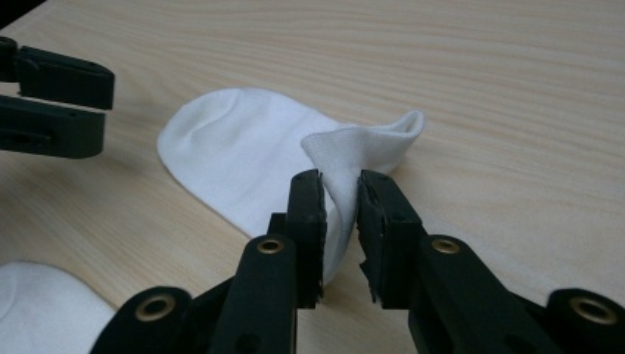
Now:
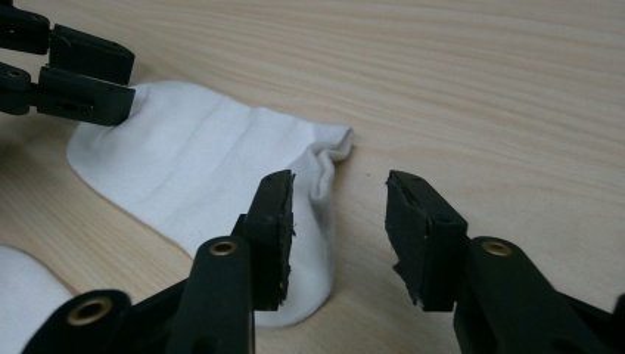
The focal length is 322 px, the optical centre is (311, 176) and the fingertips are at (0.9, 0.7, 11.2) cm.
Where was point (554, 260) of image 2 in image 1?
[580, 270]
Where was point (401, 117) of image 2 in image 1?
[424, 138]
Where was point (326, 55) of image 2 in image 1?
[347, 80]
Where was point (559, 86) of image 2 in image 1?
[569, 108]
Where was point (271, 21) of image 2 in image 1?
[292, 48]
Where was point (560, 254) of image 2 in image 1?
[585, 264]
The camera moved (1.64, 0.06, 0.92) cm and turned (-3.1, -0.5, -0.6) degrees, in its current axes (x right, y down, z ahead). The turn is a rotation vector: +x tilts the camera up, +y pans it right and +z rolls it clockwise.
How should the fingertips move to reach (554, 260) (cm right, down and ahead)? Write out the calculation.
Match in image 1: (580, 270)
Lens distortion: small
Without the rotation = (580, 270) rotated by (3.1, 0.5, 0.6) degrees = (580, 255)
Shift in x = 580 - 554 = 26 px
Pixels from centre = 580 - 311 = 269 px
Depth = (focal length * move right - pixels from centre * move ahead) / shift = (322 * 1.64 - 269 * 0.92) / 26 = (528.08 - 247.48) / 26 = 280.6 / 26 = 10.8 cm
Right of the camera ~ 8.3 cm
Down from the camera ~ 2.8 cm
From the fingertips = (right, down, depth) - fingertips = (8.3, 2.8, 10.8) - (0.9, 0.7, 11.2) = (7.4, 2.1, -0.4) cm
Between the fingers? no
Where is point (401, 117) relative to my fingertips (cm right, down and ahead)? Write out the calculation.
Match in image 1: (424, 138)
Lens distortion: small
Without the rotation = (424, 138) rotated by (3.1, 0.5, 0.6) degrees = (429, 121)
Shift in x = 429 - 401 = 28 px
Pixels from centre = 429 - 311 = 118 px
Depth = (focal length * move right - pixels from centre * move ahead) / shift = (322 * 1.64 - 118 * 0.92) / 28 = (528.08 - 108.56) / 28 = 419.52 / 28 = 15.0 cm
Right of the camera = (x - centre x) * depth / focal length = (401 - 311) * 15.0 / 322 = 4.2 cm
Down from the camera = (y - centre y) * depth / focal length = (117 - 176) * 15.0 / 322 = -2.7 cm
From the fingertips = (right, down, depth) - fingertips = (4.2, -2.7, 15.0) - (0.9, 0.7, 11.2) = (3.3, -3.4, 3.8) cm
Between the fingers? no
